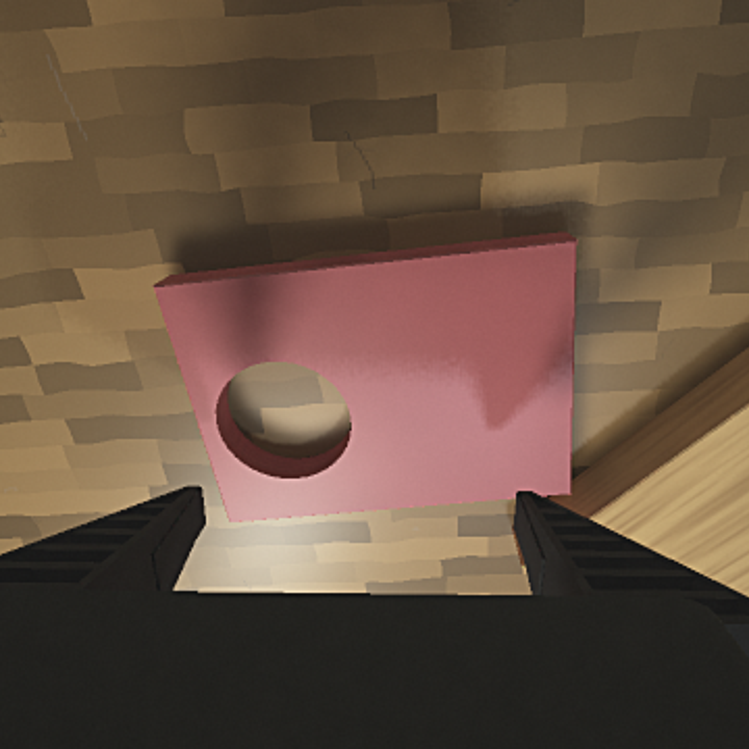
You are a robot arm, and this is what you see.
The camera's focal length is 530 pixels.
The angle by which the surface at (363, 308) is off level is 0°.
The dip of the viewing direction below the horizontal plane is 65°.
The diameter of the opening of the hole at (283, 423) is 3.9 centimeters.
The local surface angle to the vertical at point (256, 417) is 90°.
